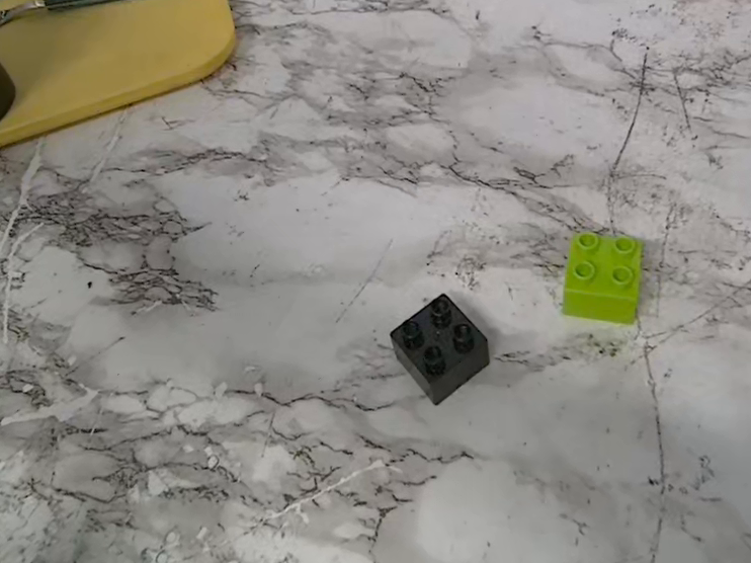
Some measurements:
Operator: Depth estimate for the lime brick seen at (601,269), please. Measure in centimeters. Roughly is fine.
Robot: Roughly 31 centimeters.
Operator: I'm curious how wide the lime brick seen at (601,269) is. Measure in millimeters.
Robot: Roughly 32 millimeters.
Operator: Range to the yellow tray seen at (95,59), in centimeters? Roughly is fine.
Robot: Roughly 51 centimeters.
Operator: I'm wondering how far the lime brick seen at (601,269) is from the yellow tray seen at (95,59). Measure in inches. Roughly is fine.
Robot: Roughly 16 inches.
